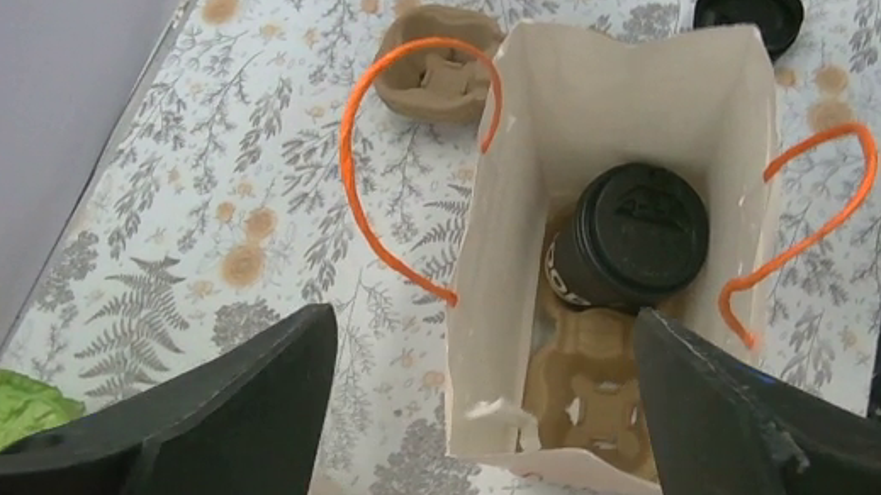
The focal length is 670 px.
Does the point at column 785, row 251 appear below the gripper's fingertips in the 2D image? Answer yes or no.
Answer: No.
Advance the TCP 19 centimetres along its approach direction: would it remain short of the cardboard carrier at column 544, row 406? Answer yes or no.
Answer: no
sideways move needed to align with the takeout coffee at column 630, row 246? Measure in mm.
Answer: From here, 86 millimetres right.
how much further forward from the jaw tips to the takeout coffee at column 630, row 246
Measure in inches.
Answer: Around 7.1 inches to go.
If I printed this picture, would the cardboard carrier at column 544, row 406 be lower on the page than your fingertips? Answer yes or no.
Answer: Yes.
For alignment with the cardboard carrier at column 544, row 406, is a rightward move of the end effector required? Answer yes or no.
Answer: yes
